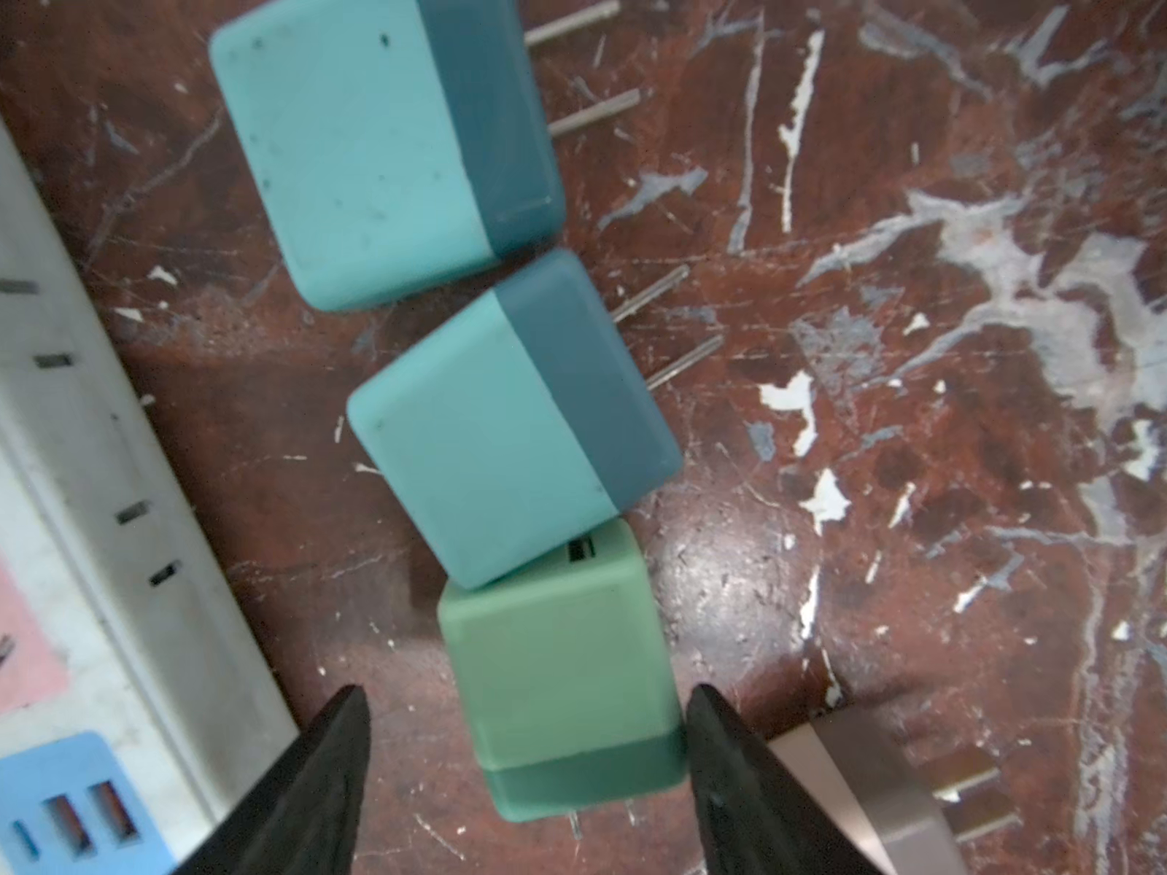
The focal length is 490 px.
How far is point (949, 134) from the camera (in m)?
0.093
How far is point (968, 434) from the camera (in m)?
0.105
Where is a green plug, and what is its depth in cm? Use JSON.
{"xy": [557, 666], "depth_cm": 9.2}
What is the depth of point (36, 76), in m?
0.095
